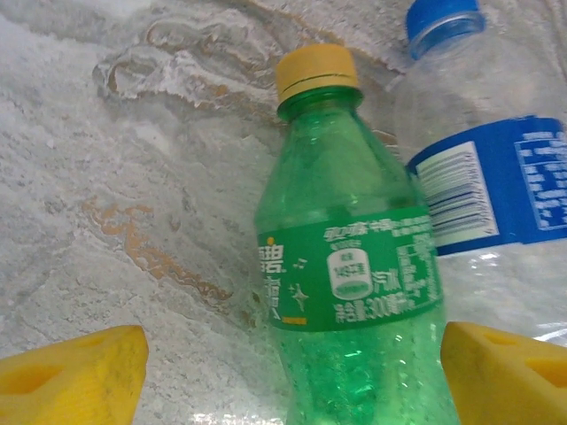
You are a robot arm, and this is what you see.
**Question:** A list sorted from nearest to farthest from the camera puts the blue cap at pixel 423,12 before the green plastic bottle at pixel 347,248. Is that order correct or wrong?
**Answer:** wrong

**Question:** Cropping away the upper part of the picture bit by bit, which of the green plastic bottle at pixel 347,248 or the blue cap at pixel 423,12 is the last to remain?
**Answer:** the green plastic bottle

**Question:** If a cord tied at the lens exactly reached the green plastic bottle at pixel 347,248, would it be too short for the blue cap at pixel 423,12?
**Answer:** yes

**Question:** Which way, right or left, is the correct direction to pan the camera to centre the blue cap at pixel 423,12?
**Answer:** right

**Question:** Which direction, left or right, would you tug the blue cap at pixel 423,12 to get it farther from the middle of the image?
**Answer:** right

